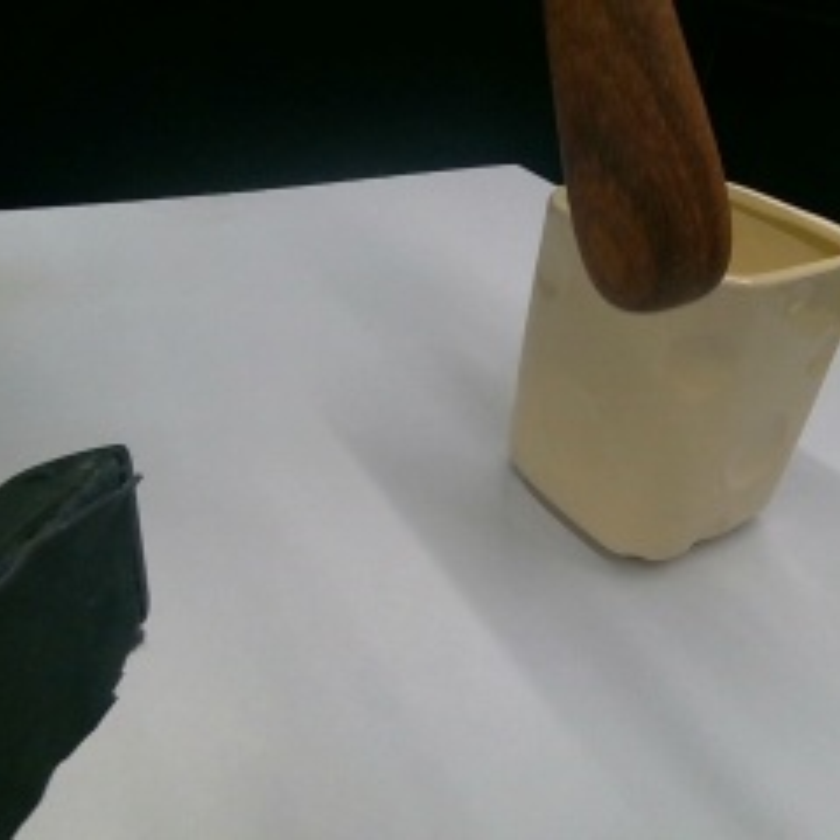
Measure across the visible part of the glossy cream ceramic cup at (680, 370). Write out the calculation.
True span ≈ 9.5 cm
Edge pixels: (528, 309), (801, 419)
Span in the image = √((801 - 528)² + (419 - 309)²) = 294 px
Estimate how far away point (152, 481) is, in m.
0.275
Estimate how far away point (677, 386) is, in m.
0.214
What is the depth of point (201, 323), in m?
0.371
